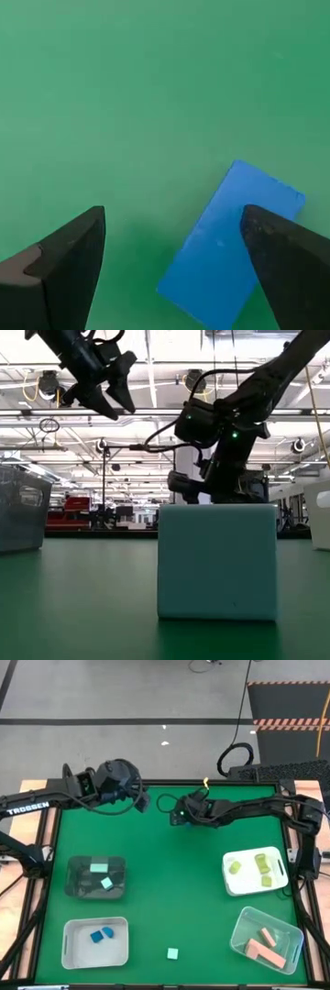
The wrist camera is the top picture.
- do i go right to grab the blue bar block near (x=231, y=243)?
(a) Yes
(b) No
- a
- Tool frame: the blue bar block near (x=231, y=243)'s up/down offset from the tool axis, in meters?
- 0.007 m down.
